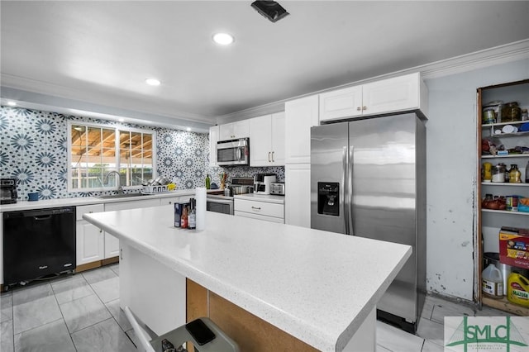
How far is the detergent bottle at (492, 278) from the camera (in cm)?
223.0
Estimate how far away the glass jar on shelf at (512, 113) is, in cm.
219.3
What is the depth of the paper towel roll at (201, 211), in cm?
145.9
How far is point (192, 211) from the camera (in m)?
1.467
